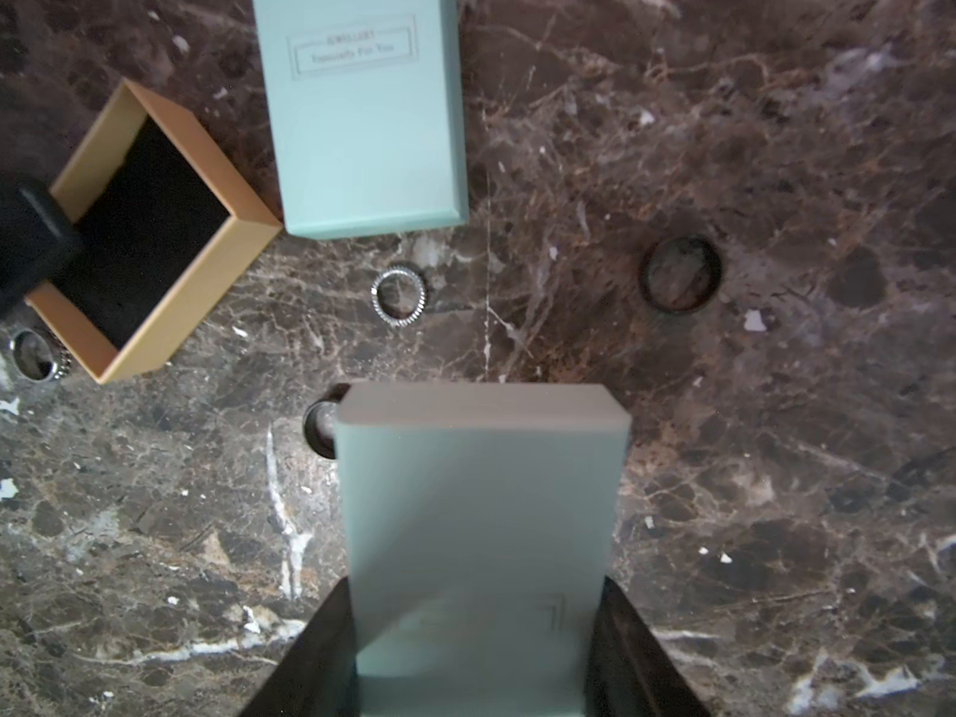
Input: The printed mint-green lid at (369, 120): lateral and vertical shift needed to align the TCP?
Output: Left: 2.8 centimetres, up: 9.4 centimetres.
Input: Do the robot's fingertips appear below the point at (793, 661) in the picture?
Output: No.
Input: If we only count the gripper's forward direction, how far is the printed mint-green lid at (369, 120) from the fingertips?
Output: 6.0 centimetres.
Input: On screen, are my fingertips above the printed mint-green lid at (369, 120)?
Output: No.
